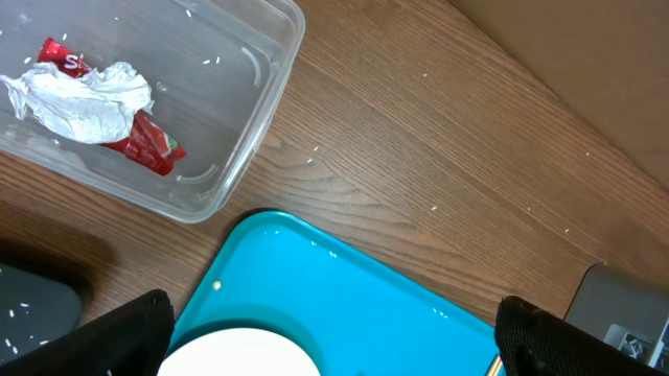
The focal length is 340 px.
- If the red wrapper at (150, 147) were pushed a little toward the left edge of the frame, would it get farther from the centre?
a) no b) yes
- b
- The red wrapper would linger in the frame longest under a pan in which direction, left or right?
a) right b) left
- b
